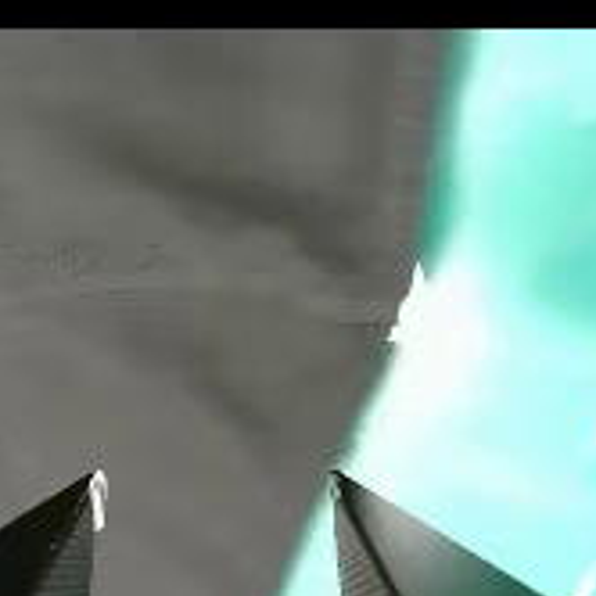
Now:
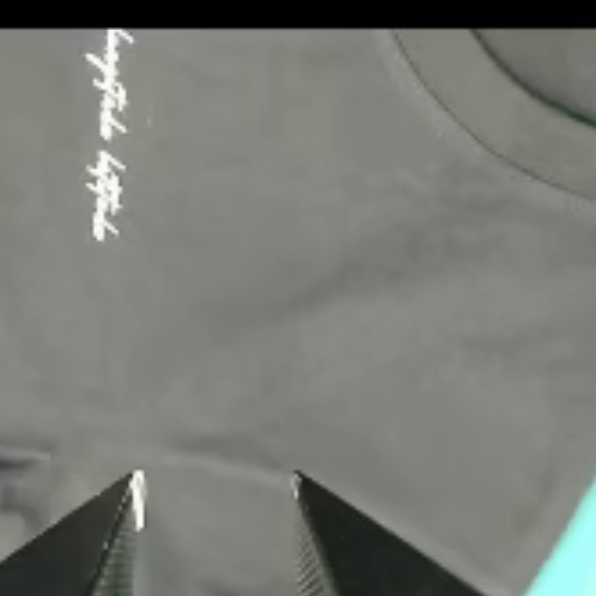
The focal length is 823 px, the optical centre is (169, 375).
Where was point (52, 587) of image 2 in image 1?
on the gripper
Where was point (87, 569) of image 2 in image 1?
on the gripper
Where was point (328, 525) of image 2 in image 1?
on the gripper
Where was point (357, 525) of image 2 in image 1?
on the gripper
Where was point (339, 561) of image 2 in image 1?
on the gripper
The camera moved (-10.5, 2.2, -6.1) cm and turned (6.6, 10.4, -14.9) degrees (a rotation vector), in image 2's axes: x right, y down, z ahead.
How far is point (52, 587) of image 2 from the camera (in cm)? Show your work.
In image 1: it moves with the camera, so can't triangulate
Estimated depth ≈ 11.6 cm
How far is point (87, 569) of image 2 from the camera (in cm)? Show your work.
In image 1: it moves with the camera, so can't triangulate
Estimated depth ≈ 12.8 cm
